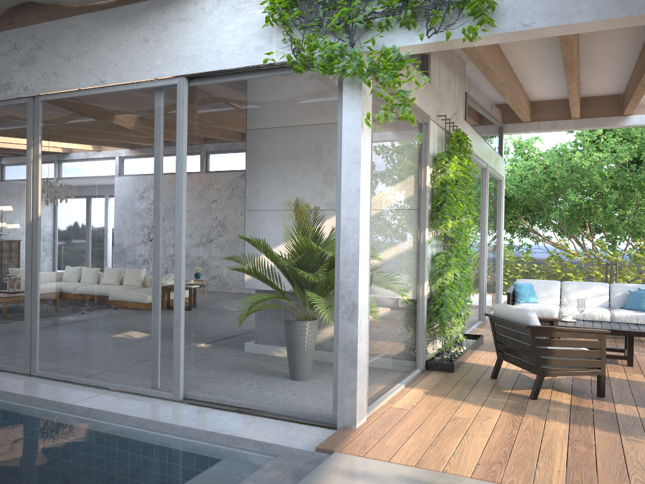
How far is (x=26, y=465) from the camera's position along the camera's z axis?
3.51 meters

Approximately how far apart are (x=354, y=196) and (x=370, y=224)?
0.32 meters

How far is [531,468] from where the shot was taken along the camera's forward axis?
11.1 feet

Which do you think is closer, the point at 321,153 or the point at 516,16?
the point at 516,16

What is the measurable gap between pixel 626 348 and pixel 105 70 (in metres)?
6.42

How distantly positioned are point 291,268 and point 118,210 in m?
1.79

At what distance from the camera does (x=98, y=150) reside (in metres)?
5.10

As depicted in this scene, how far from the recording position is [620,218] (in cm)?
1450

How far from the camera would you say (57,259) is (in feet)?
17.5

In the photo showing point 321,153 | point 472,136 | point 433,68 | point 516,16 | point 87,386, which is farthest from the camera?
point 472,136

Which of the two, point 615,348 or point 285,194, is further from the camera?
point 615,348

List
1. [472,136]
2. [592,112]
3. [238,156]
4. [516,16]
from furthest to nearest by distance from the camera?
1. [592,112]
2. [472,136]
3. [238,156]
4. [516,16]

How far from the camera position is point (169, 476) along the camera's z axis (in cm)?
338

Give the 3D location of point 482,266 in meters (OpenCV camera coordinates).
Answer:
(2.67, 0.42, 9.34)

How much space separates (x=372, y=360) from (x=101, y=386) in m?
2.51

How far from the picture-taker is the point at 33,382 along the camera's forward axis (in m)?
5.22

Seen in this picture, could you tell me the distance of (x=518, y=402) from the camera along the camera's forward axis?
475 cm

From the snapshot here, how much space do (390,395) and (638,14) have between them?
3.31m

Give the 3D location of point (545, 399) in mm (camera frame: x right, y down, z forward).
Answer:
(1935, 1366, 4855)

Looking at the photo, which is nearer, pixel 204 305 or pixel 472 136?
pixel 204 305

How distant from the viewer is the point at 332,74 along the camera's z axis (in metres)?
4.08

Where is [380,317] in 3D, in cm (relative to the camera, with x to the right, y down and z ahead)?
(48, 63, 463)

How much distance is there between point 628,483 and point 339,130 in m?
2.92
